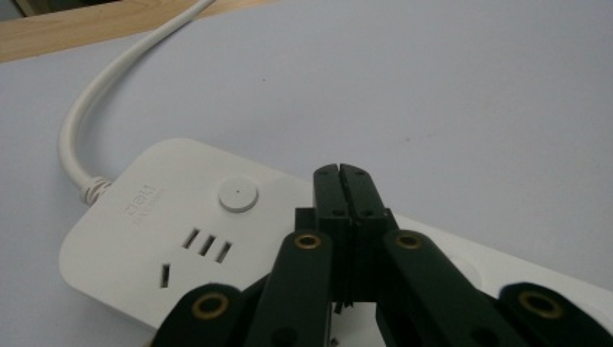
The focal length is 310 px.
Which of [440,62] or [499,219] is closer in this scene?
[499,219]

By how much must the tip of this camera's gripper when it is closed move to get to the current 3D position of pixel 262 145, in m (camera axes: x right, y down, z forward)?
(-0.034, -0.023, 0.060)

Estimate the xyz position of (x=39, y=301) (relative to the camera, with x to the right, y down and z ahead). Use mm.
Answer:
(-104, 50, 122)

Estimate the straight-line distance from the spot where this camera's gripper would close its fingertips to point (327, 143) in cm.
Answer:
6.8

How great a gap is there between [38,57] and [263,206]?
20.0 cm

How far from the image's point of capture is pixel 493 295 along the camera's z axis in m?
0.103

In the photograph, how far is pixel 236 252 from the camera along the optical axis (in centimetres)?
10.6

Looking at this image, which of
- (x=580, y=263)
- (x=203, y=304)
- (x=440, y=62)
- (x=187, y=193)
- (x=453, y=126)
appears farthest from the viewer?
(x=440, y=62)

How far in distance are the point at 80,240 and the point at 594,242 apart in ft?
0.733

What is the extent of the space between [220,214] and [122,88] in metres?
0.130

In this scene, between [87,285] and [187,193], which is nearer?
[87,285]

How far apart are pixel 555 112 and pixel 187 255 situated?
0.786 ft

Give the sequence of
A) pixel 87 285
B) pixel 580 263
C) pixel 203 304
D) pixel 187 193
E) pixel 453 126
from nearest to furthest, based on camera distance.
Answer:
1. pixel 203 304
2. pixel 87 285
3. pixel 187 193
4. pixel 580 263
5. pixel 453 126

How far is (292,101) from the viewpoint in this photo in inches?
7.66

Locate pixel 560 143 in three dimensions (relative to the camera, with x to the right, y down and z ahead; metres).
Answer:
(0.155, -0.018, 0.190)

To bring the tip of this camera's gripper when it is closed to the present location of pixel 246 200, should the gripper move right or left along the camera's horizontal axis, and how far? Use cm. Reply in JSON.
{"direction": "left", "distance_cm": 3.2}

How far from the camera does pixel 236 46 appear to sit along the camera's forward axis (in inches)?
8.73

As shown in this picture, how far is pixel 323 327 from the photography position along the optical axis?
49 millimetres

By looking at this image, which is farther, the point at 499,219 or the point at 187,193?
the point at 499,219

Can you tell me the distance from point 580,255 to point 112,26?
353 millimetres

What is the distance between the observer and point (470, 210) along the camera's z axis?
15.9 cm

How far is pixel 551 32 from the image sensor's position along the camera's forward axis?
0.265m

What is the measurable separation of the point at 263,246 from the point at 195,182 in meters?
0.037

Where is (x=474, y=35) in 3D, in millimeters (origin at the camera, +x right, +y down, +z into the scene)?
(137, -113, 254)

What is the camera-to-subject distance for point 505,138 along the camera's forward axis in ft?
0.622

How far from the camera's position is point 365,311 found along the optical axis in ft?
0.270

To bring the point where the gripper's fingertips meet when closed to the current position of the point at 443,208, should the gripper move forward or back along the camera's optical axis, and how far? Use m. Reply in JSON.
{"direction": "forward", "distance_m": 0.045}
